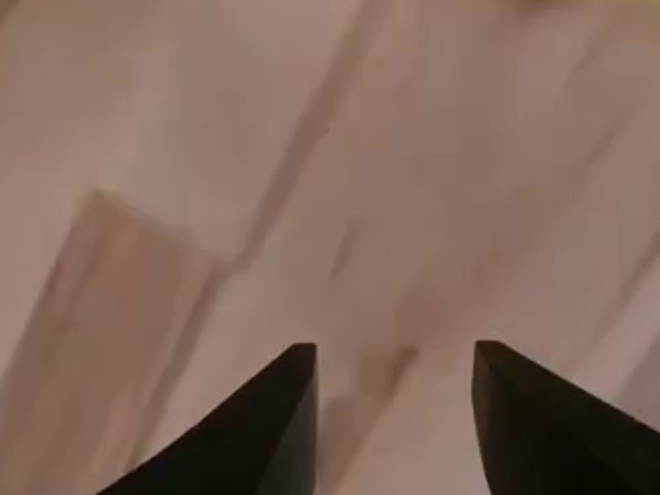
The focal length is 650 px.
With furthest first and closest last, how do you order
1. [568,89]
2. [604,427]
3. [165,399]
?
1. [165,399]
2. [568,89]
3. [604,427]

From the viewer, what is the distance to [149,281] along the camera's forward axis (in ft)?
0.511

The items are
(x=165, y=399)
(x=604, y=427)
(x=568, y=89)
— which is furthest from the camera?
(x=165, y=399)

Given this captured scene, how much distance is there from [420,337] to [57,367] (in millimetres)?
90

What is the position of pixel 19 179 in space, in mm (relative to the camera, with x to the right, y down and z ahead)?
(-74, -16, 155)

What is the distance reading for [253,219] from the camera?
15.1cm

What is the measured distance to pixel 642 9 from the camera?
0.135 meters

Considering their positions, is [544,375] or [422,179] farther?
[422,179]

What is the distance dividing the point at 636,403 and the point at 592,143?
6.0cm

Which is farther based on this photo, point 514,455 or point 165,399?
point 165,399

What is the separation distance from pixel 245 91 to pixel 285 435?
0.305 ft

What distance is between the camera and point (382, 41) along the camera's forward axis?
0.141 metres

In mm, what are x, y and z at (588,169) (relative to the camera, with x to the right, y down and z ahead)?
(56, -17, 141)

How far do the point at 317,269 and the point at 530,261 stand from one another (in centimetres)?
4.8

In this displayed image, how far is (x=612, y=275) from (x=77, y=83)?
129 mm

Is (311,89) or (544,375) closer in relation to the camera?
(544,375)

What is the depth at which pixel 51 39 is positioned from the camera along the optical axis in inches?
5.87

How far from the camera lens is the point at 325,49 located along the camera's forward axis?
5.63 inches

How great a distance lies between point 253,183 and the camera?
14.9 cm

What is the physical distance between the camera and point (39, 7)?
0.486ft

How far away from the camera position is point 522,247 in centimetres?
14.5

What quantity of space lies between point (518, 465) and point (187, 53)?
111mm

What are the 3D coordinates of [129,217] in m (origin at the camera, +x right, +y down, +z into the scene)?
(-0.047, -0.007, 0.154)
